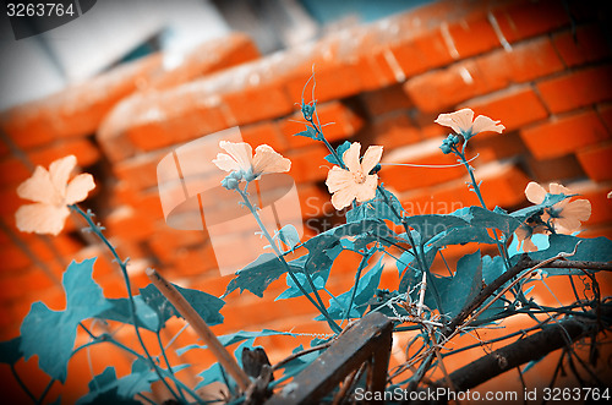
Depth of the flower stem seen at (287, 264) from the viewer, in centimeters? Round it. Approximately 59 centimeters.
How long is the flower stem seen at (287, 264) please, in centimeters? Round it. About 13 centimeters, I think.
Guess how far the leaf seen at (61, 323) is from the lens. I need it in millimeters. Close to 576 millimeters.
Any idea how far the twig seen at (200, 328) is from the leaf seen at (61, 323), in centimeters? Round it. They're about 11 centimeters apart.
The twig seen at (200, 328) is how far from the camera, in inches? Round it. Estimated at 21 inches.
